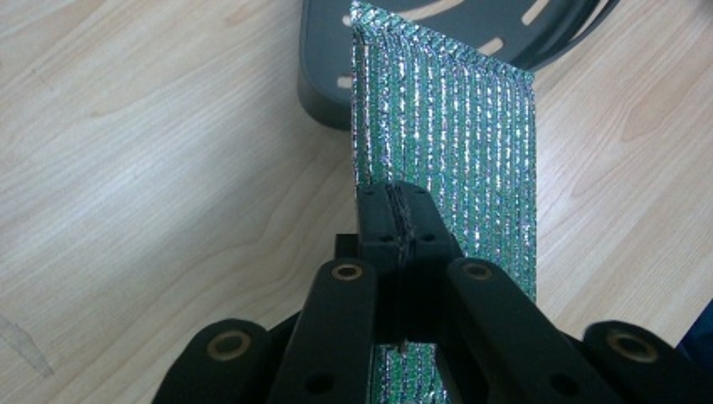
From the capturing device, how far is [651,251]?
0.251 m

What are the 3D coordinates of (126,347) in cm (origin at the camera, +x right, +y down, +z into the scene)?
(-12.0, 7.6, 18.9)

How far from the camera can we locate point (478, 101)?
161 mm

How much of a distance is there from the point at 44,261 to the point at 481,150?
0.734 feet

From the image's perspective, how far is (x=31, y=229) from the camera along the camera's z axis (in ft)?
0.612

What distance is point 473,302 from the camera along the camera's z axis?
6.5 centimetres

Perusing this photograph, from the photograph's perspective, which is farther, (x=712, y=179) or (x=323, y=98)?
(x=712, y=179)

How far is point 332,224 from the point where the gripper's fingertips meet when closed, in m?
0.103

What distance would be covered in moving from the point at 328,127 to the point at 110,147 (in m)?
0.120

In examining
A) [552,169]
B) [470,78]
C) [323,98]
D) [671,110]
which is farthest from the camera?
[671,110]

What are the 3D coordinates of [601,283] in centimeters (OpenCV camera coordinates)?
(16.3, 5.4, 24.2)

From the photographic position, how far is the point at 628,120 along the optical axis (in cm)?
25.7

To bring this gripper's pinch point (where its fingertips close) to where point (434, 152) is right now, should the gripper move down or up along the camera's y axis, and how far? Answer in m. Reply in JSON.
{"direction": "up", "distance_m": 0.027}

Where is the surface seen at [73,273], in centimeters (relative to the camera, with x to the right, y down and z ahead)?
(-14.7, 3.7, 18.8)

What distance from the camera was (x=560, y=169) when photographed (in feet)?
0.800

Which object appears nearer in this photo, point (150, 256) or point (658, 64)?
point (150, 256)

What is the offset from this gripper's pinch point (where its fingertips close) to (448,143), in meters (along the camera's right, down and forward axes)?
(0.028, -0.031, 0.035)

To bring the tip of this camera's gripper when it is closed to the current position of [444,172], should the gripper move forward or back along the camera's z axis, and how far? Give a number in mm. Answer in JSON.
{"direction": "forward", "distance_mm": 33}

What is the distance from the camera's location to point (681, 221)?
257mm

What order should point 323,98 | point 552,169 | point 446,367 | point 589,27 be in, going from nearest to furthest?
point 446,367 < point 323,98 < point 589,27 < point 552,169

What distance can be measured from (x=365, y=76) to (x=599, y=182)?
0.207 metres

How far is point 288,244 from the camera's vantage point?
0.684 feet

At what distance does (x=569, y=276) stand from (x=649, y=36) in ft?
0.622

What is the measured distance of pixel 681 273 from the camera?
0.253 m

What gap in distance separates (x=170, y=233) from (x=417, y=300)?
0.533 ft

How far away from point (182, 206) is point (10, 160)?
0.087m

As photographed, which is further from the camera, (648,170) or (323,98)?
(648,170)
